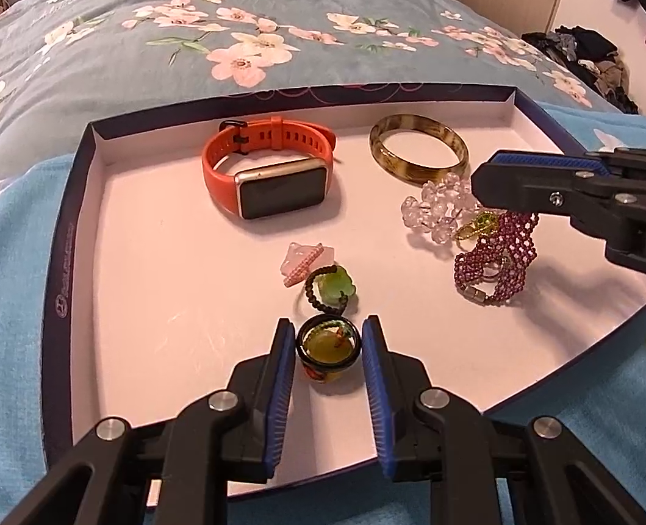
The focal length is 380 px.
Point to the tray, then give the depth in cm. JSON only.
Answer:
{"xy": [55, 280], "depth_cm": 11.1}

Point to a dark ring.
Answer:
(329, 344)

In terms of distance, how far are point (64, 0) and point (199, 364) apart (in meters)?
1.07

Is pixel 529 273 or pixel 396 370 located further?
pixel 529 273

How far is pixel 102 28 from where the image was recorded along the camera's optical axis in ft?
1.36

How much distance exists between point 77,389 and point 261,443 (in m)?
0.08

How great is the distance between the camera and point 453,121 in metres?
0.24

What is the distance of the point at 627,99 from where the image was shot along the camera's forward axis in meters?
1.07

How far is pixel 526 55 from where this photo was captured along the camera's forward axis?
2.122 ft

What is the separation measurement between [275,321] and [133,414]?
2.58 inches

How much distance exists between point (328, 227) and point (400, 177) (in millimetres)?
57

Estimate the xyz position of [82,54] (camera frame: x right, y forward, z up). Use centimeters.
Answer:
(-32.0, 36.3, 26.6)

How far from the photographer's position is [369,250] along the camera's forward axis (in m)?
0.17

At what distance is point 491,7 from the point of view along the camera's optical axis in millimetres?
1690

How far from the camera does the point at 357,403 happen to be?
4.99 inches

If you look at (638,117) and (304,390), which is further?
(638,117)

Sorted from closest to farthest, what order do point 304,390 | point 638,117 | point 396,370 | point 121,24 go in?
point 396,370
point 304,390
point 638,117
point 121,24

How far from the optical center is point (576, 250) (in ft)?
0.59

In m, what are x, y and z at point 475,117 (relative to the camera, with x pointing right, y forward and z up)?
(0.112, 0.244, 0.105)
